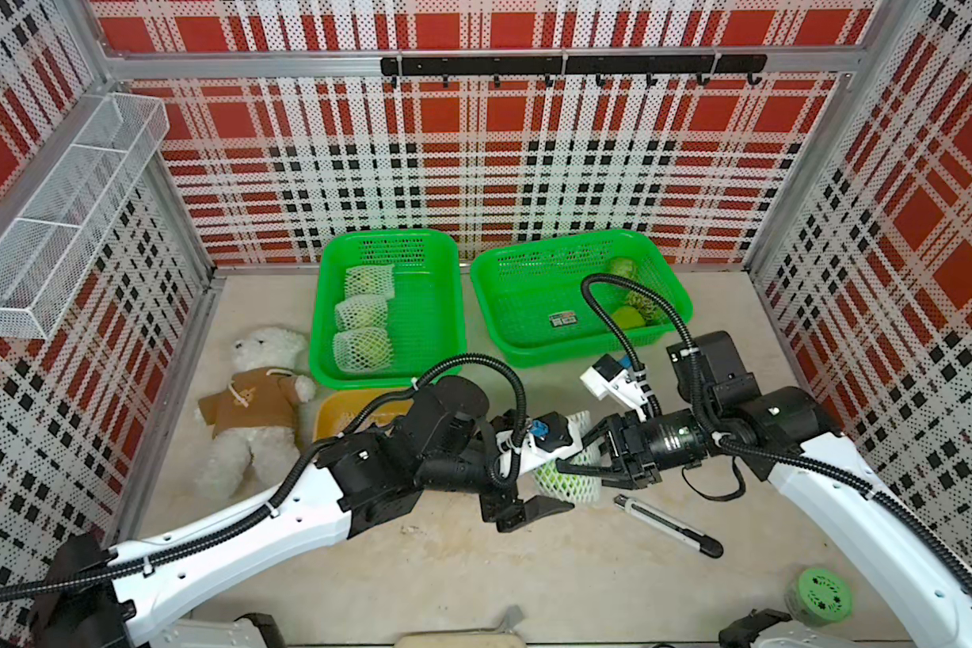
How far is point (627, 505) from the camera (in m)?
0.90
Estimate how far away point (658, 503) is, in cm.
90.6
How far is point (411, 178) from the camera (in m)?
1.13
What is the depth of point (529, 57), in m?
0.91
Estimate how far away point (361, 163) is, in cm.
109.0
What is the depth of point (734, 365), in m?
0.59
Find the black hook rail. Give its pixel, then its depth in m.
(548, 66), 0.900 m
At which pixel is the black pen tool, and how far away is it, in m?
(704, 543), 0.860 m
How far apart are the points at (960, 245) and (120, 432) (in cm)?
127.8
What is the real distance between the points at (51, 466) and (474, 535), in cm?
60.8
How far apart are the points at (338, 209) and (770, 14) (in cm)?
81.0
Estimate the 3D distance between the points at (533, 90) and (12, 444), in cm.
91.3
